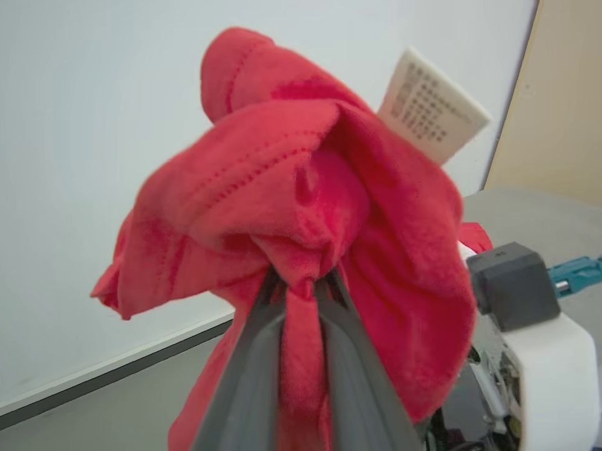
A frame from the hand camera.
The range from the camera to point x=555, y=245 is 712 millimeters.
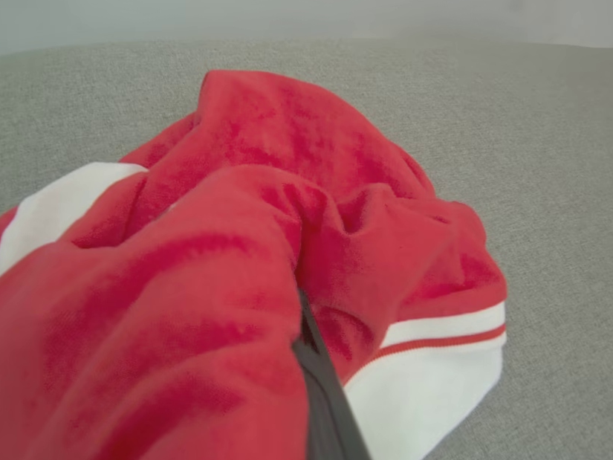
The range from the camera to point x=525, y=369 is 179 millimeters.
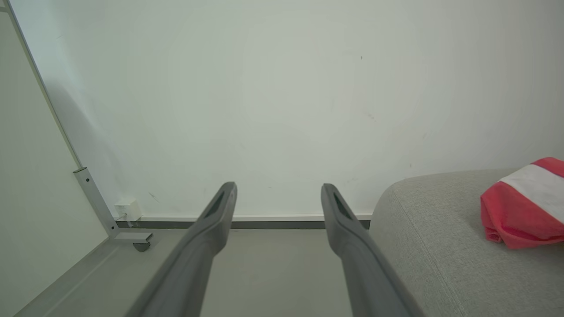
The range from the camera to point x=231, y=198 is 99 millimeters.
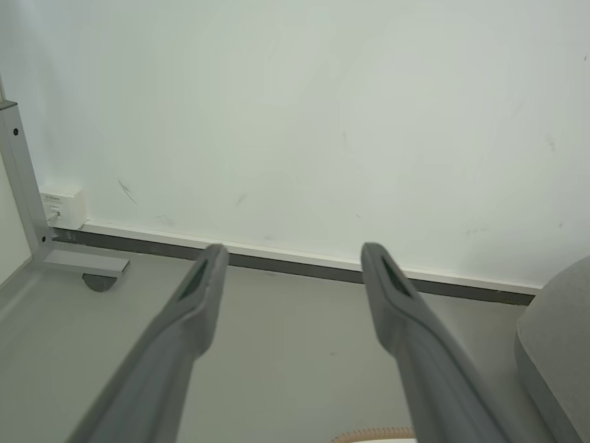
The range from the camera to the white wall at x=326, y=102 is 648 millimeters.
